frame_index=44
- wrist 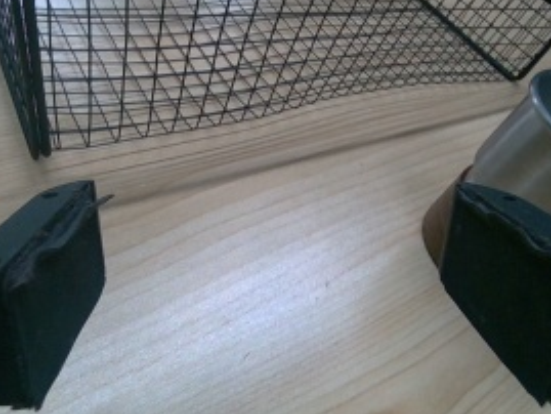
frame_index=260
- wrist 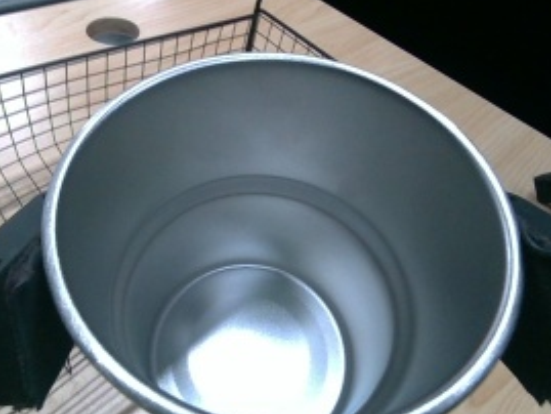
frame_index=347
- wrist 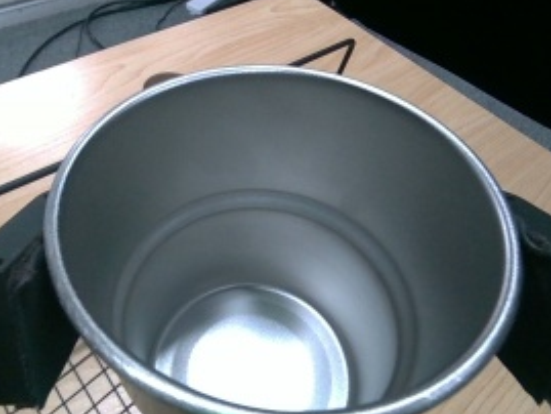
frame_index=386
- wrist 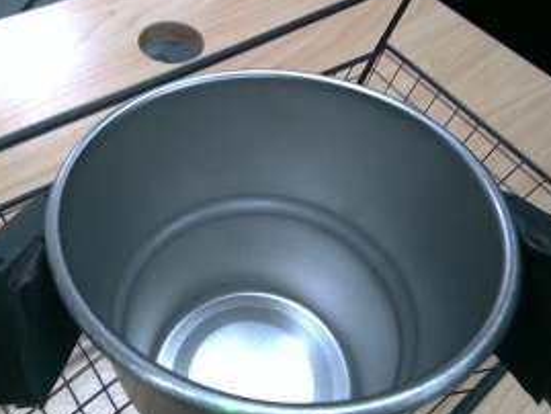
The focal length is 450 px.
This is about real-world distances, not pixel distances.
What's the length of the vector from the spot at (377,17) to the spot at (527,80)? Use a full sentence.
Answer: The vector from the spot at (377,17) to the spot at (527,80) has a length of 135 millimeters.
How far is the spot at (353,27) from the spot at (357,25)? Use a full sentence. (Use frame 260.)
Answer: The spot at (353,27) and the spot at (357,25) are 10 millimeters apart.
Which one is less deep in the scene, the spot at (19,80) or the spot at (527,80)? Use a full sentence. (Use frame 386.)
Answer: Measured from the camera, the closer of the spot at (19,80) and the spot at (527,80) is the spot at (19,80).
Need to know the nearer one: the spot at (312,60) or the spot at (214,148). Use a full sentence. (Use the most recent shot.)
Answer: Comparing how far the spot at (312,60) and the spot at (214,148) are from the camera, the nearer is the spot at (214,148).
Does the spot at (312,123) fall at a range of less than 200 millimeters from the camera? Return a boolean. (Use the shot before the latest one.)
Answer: True
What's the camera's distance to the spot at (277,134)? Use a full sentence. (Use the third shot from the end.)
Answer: The distance between the lens and the spot at (277,134) is 103 millimeters.
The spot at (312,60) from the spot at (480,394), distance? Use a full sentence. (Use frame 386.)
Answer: Measured in 3D, the distance from the spot at (312,60) to the spot at (480,394) is 270 millimeters.
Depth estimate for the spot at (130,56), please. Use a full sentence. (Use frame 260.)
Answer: The distance between the lens and the spot at (130,56) is 395 millimeters.
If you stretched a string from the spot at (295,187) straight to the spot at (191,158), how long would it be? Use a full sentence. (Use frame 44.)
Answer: Measured in 3D, the distance from the spot at (295,187) to the spot at (191,158) is 54 millimeters.
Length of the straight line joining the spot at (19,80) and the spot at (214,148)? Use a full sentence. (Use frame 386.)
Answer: The actual distance between the spot at (19,80) and the spot at (214,148) is close to 252 millimeters.
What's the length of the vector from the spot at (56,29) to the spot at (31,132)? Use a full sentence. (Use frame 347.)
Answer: The Euclidean distance from the spot at (56,29) to the spot at (31,132) measures 1275 millimeters.
